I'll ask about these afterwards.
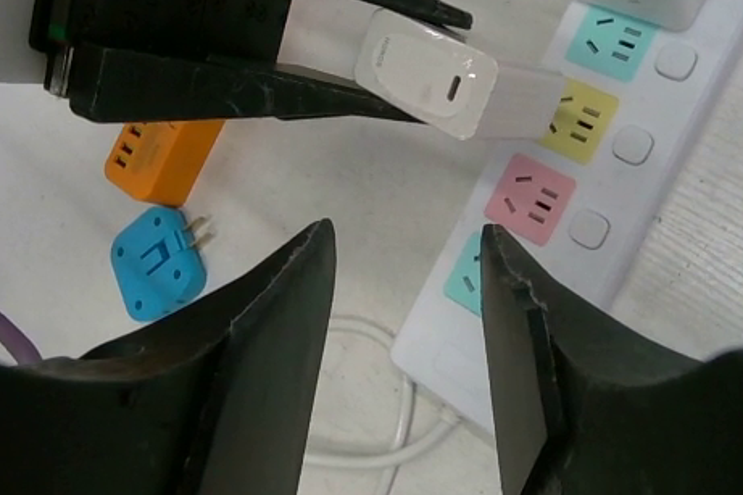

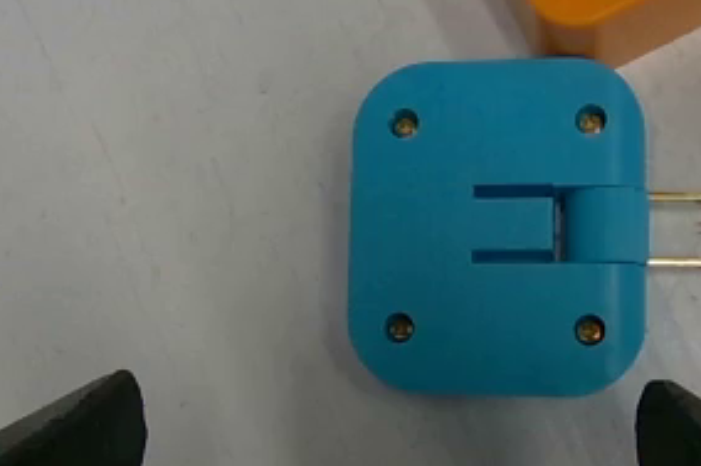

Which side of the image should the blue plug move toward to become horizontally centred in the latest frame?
left
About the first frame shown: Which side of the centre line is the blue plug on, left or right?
left
